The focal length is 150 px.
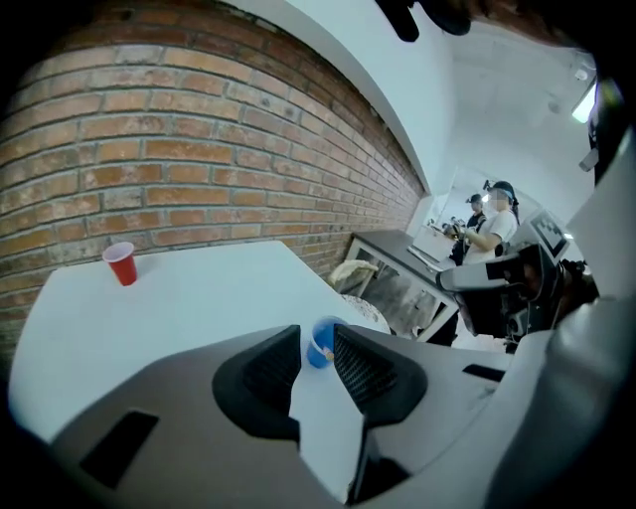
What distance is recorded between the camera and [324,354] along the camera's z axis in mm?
192

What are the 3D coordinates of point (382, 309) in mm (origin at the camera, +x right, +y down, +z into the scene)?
(759, 683, 1625)

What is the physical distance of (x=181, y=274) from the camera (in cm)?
30.9

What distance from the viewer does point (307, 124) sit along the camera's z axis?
17.92 inches

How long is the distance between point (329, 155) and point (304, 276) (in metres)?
0.53

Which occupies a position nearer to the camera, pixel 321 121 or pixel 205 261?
pixel 205 261

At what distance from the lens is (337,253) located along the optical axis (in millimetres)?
1080

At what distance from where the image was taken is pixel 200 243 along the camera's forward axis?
0.42m

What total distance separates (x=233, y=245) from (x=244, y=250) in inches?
2.08

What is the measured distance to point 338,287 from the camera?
1289mm

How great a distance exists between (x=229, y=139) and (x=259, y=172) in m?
0.14

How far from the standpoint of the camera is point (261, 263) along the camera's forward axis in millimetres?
455

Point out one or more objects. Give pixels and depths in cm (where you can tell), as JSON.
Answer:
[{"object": "red cup", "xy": [119, 264]}, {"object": "blue cup", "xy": [321, 343]}, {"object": "brick wall", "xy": [200, 150], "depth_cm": 29.6}]

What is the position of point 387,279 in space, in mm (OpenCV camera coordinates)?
(1129, 458, 2292)

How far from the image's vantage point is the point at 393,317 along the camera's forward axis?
1.55 meters

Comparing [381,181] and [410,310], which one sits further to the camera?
[410,310]

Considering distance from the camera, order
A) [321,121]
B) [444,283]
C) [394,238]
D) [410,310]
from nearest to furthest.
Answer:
[444,283], [321,121], [394,238], [410,310]

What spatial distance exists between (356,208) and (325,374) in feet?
3.02
